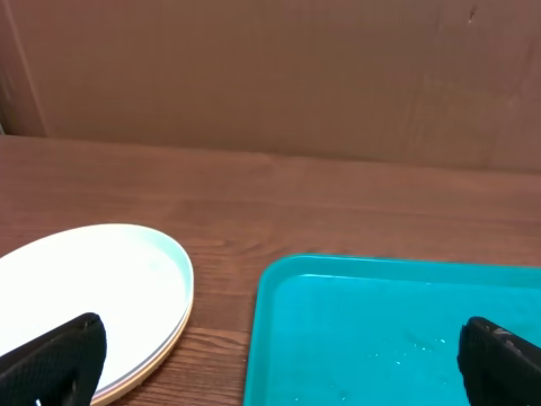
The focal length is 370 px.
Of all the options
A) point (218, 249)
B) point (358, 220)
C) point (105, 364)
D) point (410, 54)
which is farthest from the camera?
point (410, 54)

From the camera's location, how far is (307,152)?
61.6cm

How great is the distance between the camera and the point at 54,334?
8.0 centimetres

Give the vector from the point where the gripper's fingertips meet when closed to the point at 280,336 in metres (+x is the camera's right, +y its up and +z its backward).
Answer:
(0.005, -0.073, -0.197)

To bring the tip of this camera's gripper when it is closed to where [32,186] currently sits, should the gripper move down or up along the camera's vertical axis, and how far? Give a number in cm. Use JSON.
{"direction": "up", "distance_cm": 5.6}

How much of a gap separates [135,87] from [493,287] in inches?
22.38

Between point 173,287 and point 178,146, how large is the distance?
1.218 ft

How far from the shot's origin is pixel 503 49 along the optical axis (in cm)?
50.1

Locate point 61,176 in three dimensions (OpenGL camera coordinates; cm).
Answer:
(-29.2, 3.7, -51.9)

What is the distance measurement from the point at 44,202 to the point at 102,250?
16.5 cm

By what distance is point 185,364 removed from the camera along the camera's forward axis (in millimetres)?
271

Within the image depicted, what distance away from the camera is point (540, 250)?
408mm

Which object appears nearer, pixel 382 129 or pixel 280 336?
pixel 280 336

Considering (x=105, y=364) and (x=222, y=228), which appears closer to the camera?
(x=105, y=364)

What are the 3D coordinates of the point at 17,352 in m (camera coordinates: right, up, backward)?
(-0.049, -0.029, -0.072)

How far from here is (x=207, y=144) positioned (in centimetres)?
63.0

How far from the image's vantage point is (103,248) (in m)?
0.354

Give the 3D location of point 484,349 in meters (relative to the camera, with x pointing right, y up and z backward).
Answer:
(0.050, -0.034, -0.083)

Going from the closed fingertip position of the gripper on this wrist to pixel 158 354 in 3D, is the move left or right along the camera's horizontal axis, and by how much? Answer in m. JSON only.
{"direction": "left", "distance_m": 0.079}

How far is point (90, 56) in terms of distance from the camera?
582 millimetres

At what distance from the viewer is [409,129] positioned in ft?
1.885

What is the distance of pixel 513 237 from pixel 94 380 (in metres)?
0.479

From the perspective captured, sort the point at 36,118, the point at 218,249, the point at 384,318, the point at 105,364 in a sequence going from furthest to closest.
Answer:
the point at 36,118
the point at 218,249
the point at 384,318
the point at 105,364

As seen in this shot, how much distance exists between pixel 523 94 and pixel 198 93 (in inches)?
19.53

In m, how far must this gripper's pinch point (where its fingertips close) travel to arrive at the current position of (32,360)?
0.054

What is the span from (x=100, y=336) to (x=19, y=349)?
0.023 metres
